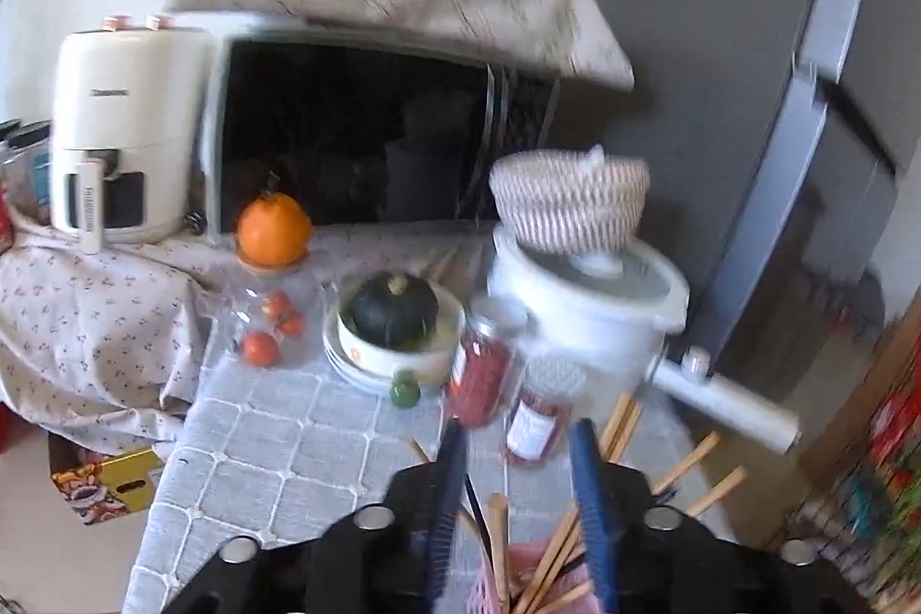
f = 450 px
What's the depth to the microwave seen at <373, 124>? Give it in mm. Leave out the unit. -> 498
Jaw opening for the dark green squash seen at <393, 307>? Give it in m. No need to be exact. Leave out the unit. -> 0.10
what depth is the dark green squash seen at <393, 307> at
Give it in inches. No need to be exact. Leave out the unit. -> 19
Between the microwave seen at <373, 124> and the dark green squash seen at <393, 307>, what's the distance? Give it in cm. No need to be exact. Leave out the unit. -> 23
